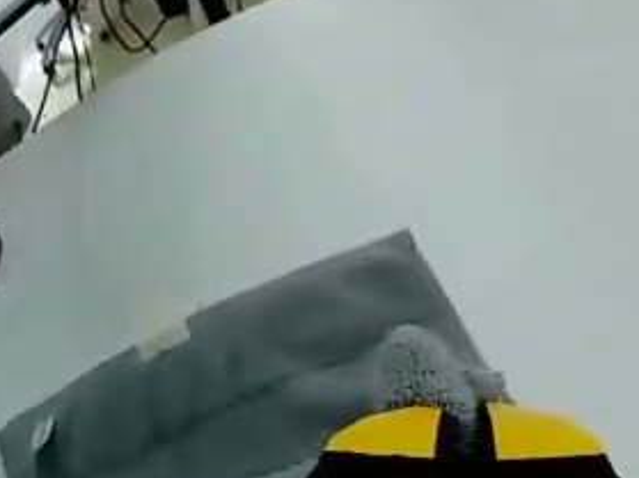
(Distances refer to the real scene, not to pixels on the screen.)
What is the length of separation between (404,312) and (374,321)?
1.7cm

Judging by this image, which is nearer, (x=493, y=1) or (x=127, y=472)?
(x=127, y=472)

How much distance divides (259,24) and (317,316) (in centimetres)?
28.8

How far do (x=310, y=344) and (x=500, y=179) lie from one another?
148mm

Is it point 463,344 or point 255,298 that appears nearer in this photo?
point 463,344

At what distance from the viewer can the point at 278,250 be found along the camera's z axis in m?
0.292

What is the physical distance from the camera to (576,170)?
0.263m

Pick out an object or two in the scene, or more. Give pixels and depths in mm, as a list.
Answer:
- grey towel [211,380]: 262 mm
- small label [163,337]: 284 mm

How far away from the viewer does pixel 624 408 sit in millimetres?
194

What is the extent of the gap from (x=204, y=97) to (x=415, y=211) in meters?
0.210

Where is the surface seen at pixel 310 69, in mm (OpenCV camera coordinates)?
(-11, -131, 365)

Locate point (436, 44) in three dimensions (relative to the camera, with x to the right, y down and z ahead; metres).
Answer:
(0.086, -0.152, 0.346)

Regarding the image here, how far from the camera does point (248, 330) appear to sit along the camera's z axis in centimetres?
27.1

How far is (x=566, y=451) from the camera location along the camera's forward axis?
0.260ft

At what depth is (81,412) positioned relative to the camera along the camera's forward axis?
0.274 meters

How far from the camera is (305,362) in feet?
0.830

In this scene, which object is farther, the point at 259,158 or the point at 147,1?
the point at 147,1

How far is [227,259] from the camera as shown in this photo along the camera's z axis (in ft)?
0.981
